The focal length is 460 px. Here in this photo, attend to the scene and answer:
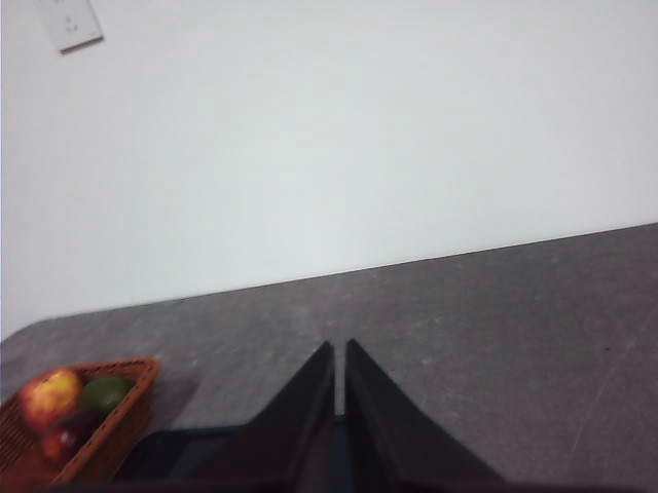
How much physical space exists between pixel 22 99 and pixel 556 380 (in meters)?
0.90

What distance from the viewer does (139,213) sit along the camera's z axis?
2.740 feet

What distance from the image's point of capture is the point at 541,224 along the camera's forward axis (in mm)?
729

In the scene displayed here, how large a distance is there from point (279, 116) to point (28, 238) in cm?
56.1

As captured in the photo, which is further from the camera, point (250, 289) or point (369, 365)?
point (250, 289)

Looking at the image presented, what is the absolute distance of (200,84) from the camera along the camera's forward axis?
73.0 centimetres

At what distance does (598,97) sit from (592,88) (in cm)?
1.5

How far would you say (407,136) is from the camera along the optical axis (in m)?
0.71

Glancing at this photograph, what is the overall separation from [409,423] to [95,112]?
33.34 inches

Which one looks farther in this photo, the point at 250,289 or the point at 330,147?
the point at 250,289

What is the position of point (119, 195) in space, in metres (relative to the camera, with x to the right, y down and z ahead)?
(-0.386, -0.088, 0.827)

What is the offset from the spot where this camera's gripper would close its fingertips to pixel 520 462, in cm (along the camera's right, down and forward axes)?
(14.9, 14.8, 25.7)

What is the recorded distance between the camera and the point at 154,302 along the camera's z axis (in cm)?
90.6

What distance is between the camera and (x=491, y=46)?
0.65 m

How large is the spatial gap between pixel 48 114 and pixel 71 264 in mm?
283

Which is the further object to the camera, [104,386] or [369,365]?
[104,386]

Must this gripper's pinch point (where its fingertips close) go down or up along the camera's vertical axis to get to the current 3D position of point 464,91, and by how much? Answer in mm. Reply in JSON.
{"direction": "up", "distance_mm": 252}

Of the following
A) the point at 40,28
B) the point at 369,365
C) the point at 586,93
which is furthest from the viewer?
the point at 40,28

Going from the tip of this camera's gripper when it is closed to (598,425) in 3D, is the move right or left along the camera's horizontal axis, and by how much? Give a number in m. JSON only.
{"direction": "right", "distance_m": 0.220}

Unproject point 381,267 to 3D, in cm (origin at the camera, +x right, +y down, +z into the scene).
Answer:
(7.7, 3.9, 79.9)

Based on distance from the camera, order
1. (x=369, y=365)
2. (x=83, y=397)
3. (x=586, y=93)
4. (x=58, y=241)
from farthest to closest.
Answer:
(x=58, y=241), (x=586, y=93), (x=83, y=397), (x=369, y=365)

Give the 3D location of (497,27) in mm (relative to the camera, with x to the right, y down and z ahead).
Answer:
(218, -299, 637)

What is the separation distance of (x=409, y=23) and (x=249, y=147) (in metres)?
0.31

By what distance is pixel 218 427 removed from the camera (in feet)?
1.68

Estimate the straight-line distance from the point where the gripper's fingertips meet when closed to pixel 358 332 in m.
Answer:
0.51

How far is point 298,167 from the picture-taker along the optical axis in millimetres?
757

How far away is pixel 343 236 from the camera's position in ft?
2.59
